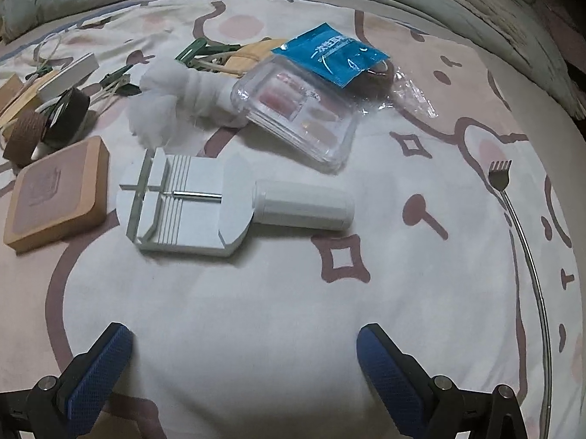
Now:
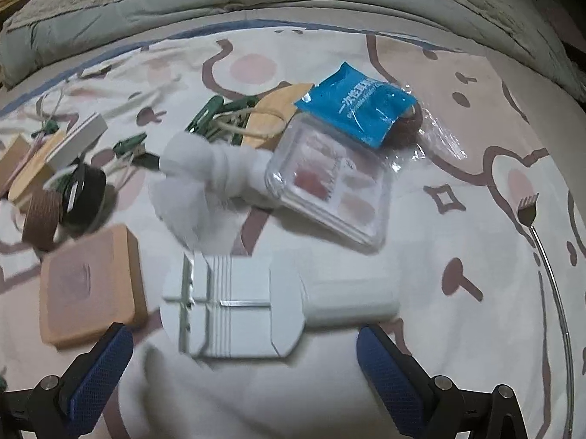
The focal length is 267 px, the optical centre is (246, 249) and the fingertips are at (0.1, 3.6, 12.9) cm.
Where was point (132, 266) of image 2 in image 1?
[100, 170]
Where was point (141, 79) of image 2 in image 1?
[136, 30]
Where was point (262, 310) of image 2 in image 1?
[213, 202]
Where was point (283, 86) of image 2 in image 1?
[265, 40]
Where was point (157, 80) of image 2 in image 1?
[151, 31]
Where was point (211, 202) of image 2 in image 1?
[181, 116]
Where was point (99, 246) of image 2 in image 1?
[73, 153]
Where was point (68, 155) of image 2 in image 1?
[58, 88]
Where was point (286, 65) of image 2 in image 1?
[272, 26]
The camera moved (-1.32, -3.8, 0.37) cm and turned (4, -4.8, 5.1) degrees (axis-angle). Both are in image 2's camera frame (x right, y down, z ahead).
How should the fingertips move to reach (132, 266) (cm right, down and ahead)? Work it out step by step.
Match in image 1: (100, 170)
Lens distortion: too large to triangulate
Depth by eye: about 13.6 cm
Right of the camera: about -6.2 cm
Down from the camera: about 0.9 cm
From the fingertips = (right, down, depth) - fingertips = (-6.2, 0.9, 13.6) - (0.1, 3.6, 12.9) = (-6.3, -2.7, 0.7) cm
Would closing now pinch that exact spot? no
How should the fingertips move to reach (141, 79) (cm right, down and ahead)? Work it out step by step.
Match in image 1: (136, 30)
Lens distortion: too large to triangulate
Depth by eye: about 22.5 cm
Right of the camera: about -11.1 cm
Down from the camera: about -18.0 cm
From the fingertips = (right, down, depth) - fingertips = (-11.1, -18.0, 22.5) - (0.1, 3.6, 12.9) = (-11.2, -21.6, 9.6) cm
Would closing now pinch that exact spot? no
